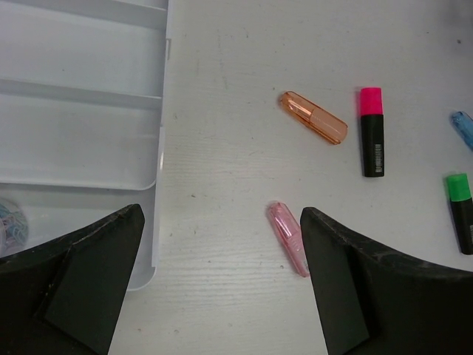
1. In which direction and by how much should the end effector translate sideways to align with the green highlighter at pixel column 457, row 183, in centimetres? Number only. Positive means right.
+29.3
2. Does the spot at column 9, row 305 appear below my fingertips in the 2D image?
yes
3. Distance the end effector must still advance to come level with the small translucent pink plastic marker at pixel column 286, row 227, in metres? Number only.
0.072
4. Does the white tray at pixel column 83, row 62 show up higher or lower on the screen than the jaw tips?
higher
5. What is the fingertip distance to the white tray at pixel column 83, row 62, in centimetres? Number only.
21.3
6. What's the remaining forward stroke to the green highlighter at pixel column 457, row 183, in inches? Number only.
5.9
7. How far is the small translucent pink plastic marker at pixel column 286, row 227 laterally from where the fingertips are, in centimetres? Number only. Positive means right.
+6.3
